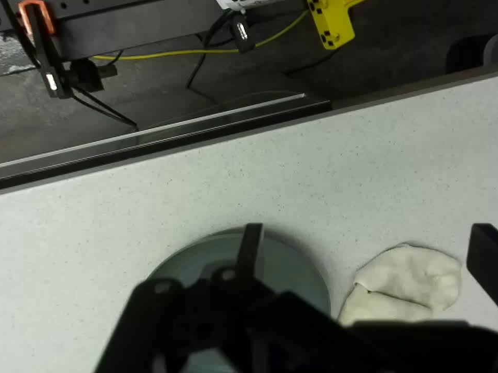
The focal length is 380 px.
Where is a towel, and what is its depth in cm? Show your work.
Location: (407, 283)
Opposite edges: (353, 286), (460, 279)
Size in the image = √((460 − 353)² + (286 − 279)²) = 107 px
Actual size ≈ 15.9 cm
Depth = focal length × actual size ÷ size in the image = 380 × 15.9 ÷ 107 = 56.5 cm
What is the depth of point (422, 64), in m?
1.256
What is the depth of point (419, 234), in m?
0.521
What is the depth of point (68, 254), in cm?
46.4
